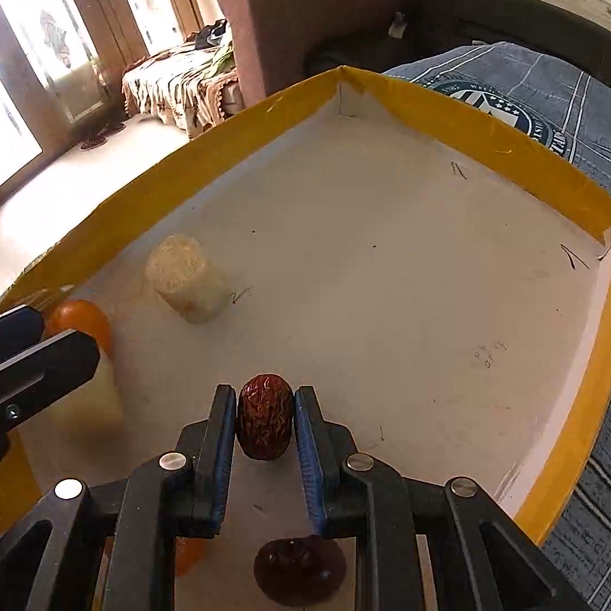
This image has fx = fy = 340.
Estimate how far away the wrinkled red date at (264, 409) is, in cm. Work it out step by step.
True span ≈ 3.1 cm
Opposite edges: (262, 461), (267, 373)
Apparent span = √((267 - 262)² + (461 - 373)²) = 88 px
Distance from the camera = focal length × true span / apparent span = 340 × 3.1 / 88 = 12.0 cm
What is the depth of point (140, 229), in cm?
18.7
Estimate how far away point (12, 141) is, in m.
1.995
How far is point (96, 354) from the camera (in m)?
0.104
